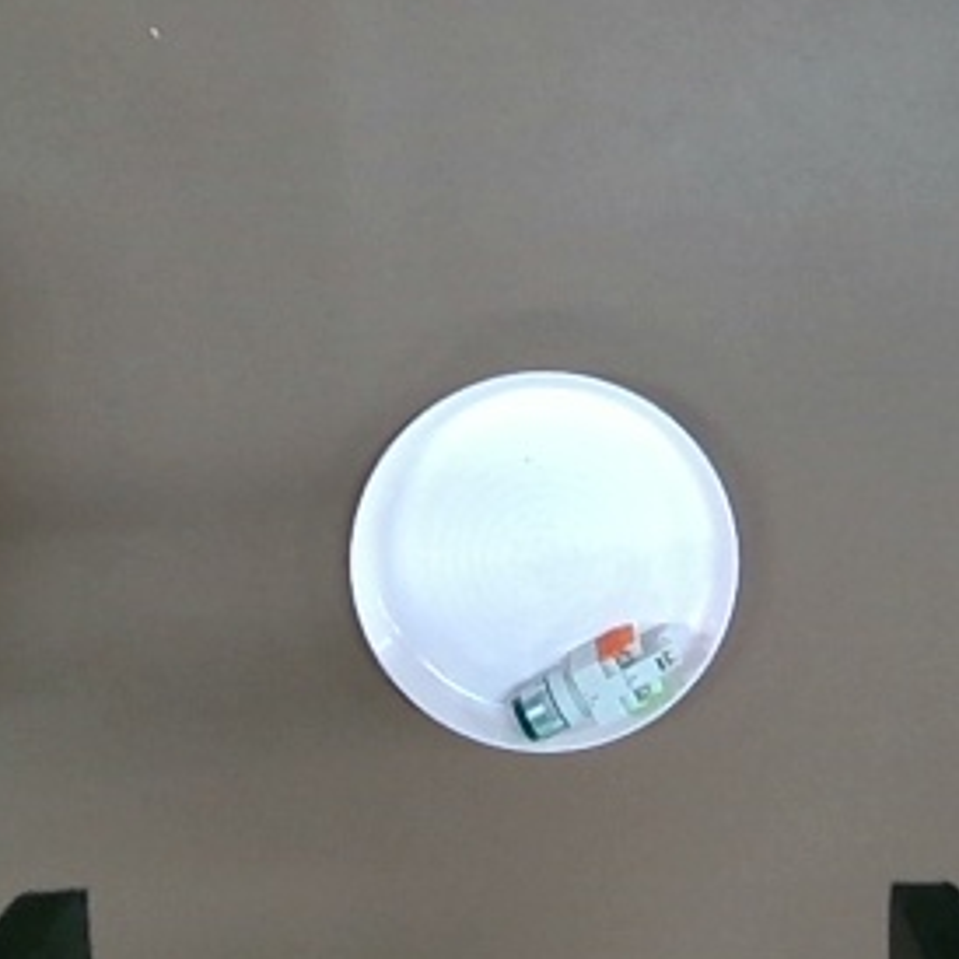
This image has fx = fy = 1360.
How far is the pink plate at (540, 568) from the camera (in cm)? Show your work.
Actual span ≈ 18.6 cm
Edges: (408, 699), (680, 426)
Apparent span = sqrt((680 - 408)^2 + (699 - 426)^2) = 385 px
Distance = focal length * actual span / apparent span = 1360 * 18.6 / 385 = 65.7 cm
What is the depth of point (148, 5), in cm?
63.2
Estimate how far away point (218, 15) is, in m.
0.633
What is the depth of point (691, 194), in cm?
64.4
